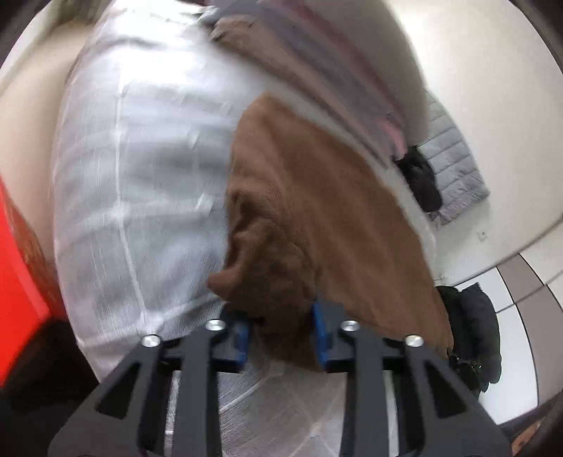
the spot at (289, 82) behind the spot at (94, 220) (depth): 426mm
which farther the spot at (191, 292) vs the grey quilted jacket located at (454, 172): the grey quilted jacket located at (454, 172)
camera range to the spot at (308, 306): 101mm
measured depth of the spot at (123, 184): 132mm
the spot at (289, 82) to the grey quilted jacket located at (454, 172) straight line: 1784mm
